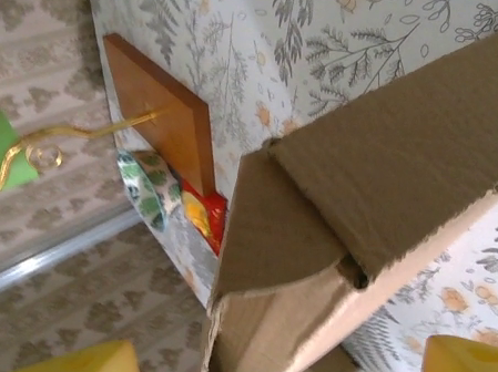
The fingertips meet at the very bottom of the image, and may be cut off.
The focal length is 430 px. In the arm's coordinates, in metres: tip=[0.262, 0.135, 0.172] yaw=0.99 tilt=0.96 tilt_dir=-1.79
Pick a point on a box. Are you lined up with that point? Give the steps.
Box: pixel (417, 140)
Where the gripper would land if lowered straight down: (348, 311)
Error right in the image ≈ -0.018 m, after correcting for the viewing angle (in raw pixels, the point is right of the landing spot)
Error up in the image ≈ 0.022 m
Image right, in the arm's axes = (cos(yaw), sin(yaw)) = (cos(0.99), sin(0.99)) = (0.549, 0.836)
Image up, in the arm's axes = (-sin(yaw), cos(yaw)) = (-0.836, 0.549)
Move = error right × image right + error up × image up = -0.018 × (0.549, 0.836) + 0.022 × (-0.836, 0.549) = (-0.028, -0.003) m
Target = tip + move = (0.262, 0.135) + (-0.028, -0.003) = (0.234, 0.132) m
Length of the move = √((-0.028)² + (-0.003)²) = 0.028 m
Lined up (within 0.02 m)? 0.028 ≥ 0.02, so no
